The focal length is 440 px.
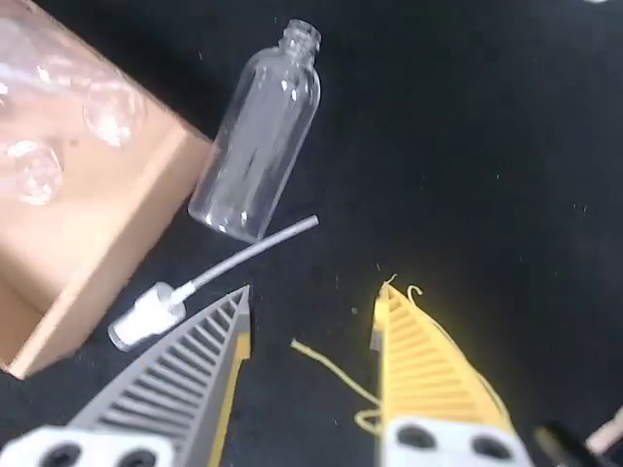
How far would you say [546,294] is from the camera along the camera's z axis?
243 mm

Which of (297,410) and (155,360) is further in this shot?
(297,410)

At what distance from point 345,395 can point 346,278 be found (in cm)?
6.9

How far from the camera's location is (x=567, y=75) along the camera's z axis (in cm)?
23.8

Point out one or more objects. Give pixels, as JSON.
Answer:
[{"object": "loose yellow thread", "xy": [331, 370]}, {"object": "uncapped clear bottle", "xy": [255, 146]}]

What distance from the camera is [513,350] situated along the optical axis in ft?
0.809

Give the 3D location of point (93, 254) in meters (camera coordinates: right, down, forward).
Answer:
(-0.103, 0.013, 0.222)

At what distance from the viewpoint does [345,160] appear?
0.257 metres

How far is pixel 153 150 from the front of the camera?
0.274 metres

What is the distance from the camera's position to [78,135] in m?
0.282

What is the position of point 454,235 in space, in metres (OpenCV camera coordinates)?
(0.087, 0.005, 0.249)

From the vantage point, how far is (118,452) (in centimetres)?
6.9

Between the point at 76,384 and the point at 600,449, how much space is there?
0.313 meters

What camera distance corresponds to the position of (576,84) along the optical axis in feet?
0.780

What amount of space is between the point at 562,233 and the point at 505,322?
0.057 metres

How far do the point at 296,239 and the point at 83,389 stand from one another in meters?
0.170

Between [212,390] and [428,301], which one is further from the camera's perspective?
[428,301]

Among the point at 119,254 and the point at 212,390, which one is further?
the point at 119,254
